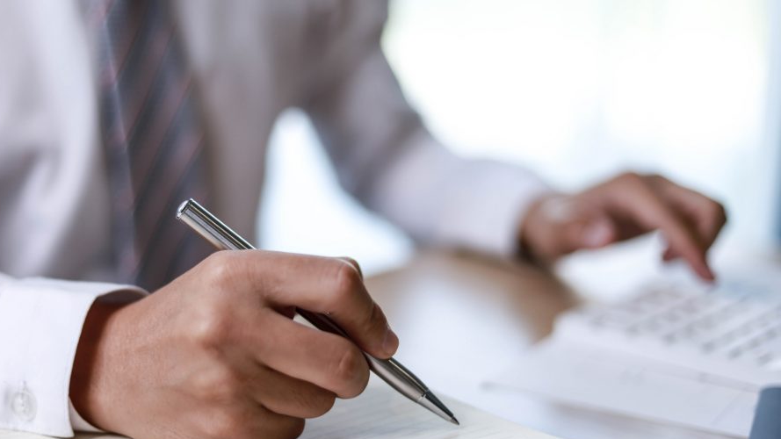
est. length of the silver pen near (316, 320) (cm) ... 13.0
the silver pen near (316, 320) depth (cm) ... 49.5
